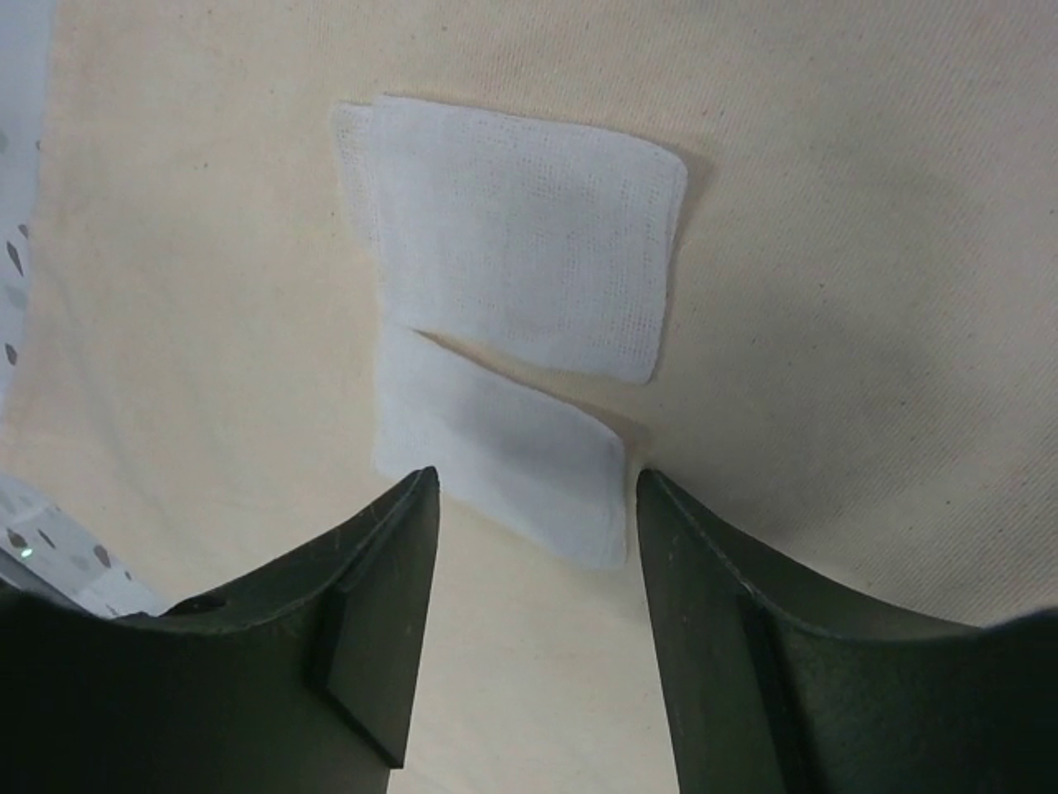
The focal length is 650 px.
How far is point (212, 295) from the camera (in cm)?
18.2
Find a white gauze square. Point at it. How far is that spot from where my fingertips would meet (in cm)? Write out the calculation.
Where the fingertips would meet: at (536, 485), depth ~ 14.9 cm
White gauze square: at (516, 454), depth ~ 16.2 cm
Forward = object depth - fingertip depth = 16.2 - 14.9 = 1.3 cm
Right of the fingertips ~ -0.5 cm
Down from the fingertips ~ -0.6 cm
Distance = sqrt(forward**2 + right**2 + down**2) = sqrt(1.3**2 + (-0.5)**2 + (-0.6)**2) = 1.5 cm
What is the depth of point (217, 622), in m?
0.065
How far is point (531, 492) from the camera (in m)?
0.167
